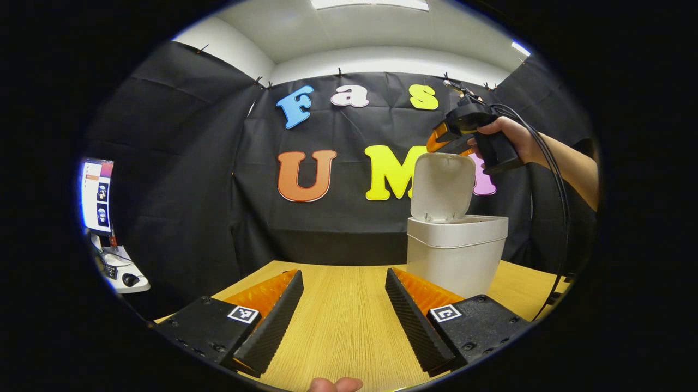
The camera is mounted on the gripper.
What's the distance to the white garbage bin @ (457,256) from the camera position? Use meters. 0.231
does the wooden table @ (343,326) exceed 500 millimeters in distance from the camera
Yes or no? no
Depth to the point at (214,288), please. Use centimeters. 53.1
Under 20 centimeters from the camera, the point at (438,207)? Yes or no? no
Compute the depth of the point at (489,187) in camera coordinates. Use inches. 26.7
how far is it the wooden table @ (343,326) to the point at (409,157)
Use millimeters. 816
